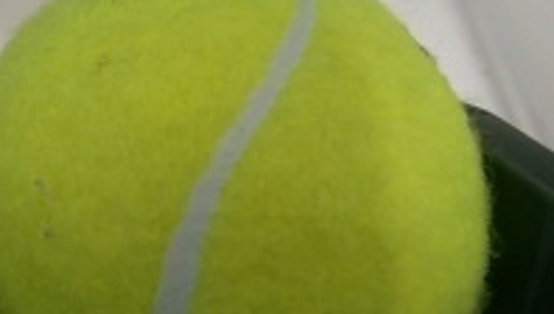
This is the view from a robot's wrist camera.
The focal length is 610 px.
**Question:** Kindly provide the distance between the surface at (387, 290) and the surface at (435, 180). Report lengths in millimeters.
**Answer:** 14 millimetres

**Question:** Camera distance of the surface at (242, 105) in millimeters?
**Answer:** 65 millimetres

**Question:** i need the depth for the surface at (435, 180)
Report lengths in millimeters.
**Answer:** 73 millimetres

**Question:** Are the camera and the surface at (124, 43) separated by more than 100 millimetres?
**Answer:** No

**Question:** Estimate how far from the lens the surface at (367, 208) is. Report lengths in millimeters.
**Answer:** 67 millimetres

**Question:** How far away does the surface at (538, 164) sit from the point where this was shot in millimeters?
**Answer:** 88 millimetres

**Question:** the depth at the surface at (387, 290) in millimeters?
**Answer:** 68 millimetres

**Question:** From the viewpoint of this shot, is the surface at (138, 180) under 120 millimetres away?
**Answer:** Yes

